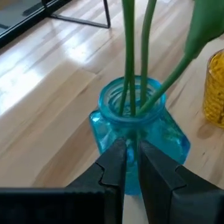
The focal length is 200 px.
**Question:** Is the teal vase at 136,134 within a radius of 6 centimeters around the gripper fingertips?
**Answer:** yes

